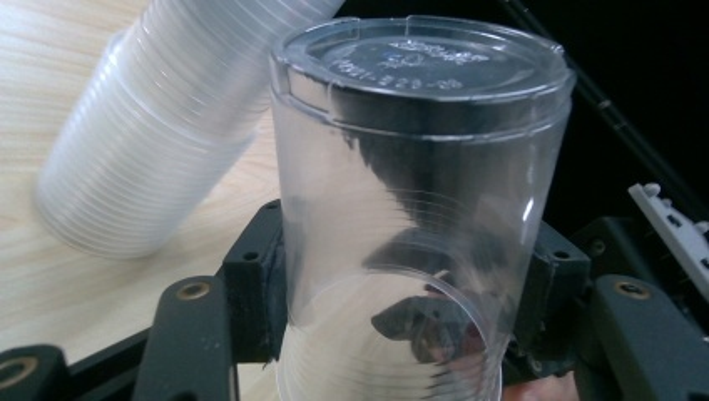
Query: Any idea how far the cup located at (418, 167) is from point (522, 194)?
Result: About 2.1 centimetres
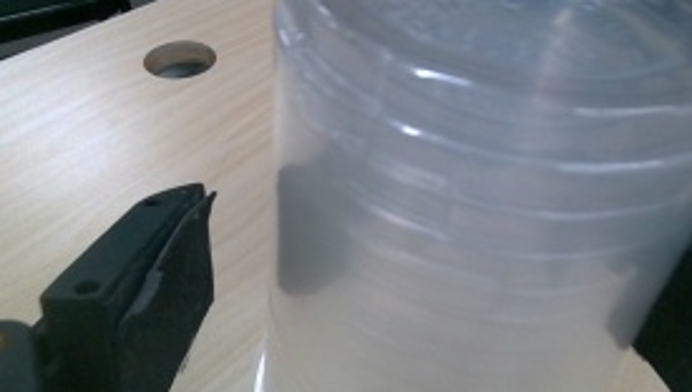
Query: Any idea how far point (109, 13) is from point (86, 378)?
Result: About 106.1 centimetres
